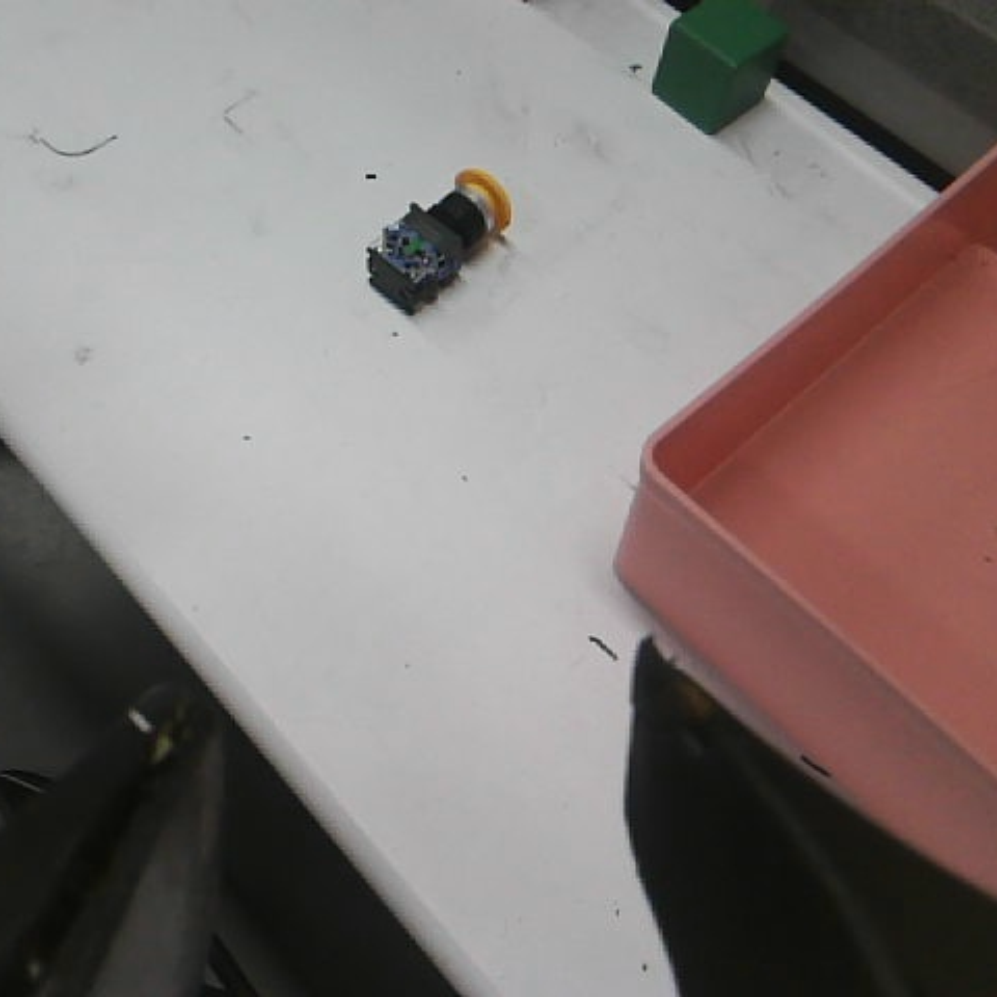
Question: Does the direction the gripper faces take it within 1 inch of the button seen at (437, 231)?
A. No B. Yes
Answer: B

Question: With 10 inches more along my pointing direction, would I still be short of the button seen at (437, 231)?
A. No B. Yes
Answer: B

